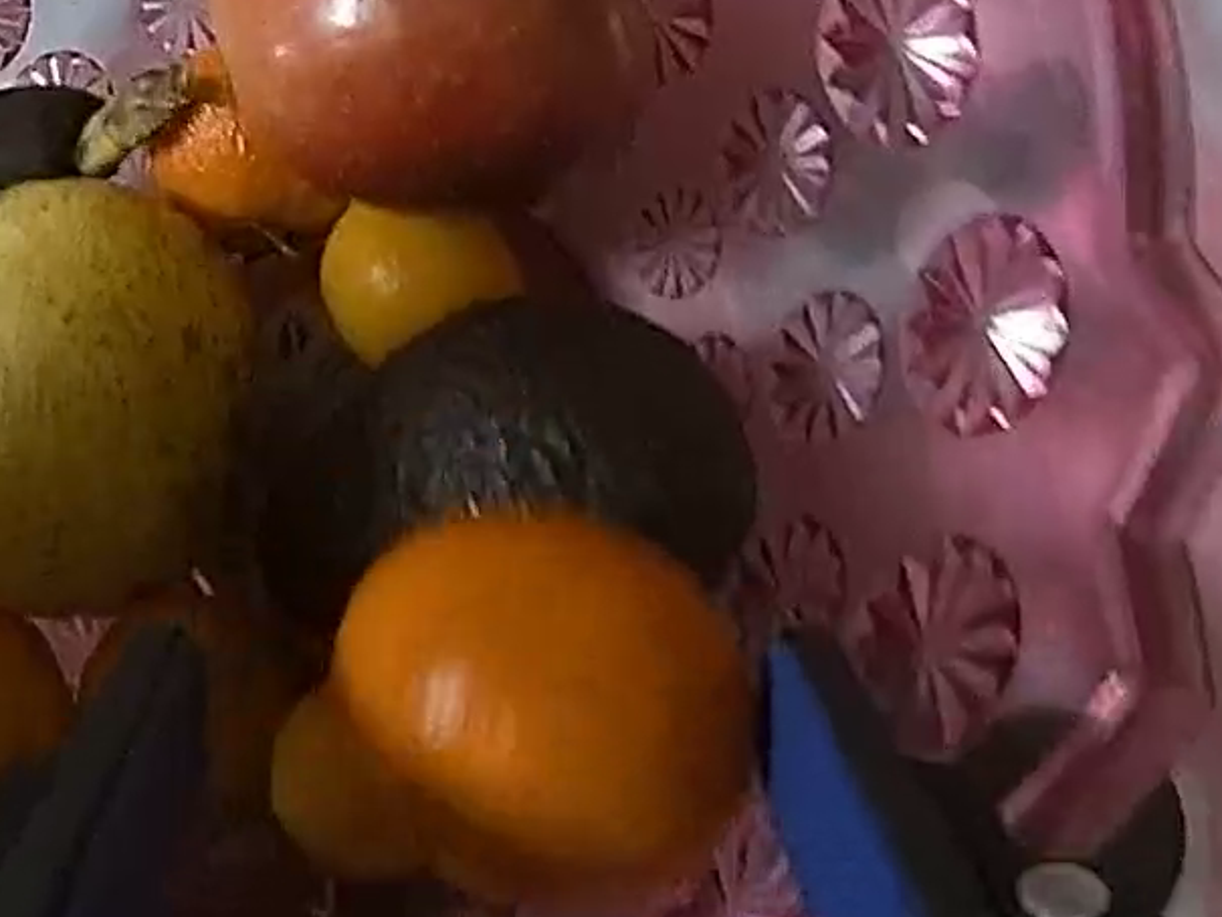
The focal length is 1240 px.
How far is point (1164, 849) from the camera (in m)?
0.163
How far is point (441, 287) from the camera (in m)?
0.196
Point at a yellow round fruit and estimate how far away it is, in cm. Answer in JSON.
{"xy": [392, 265], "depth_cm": 19.8}
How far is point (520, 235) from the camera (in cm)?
20.6
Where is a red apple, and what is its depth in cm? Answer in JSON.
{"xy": [427, 11], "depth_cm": 16.1}
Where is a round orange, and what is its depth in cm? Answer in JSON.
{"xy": [213, 174], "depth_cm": 20.3}
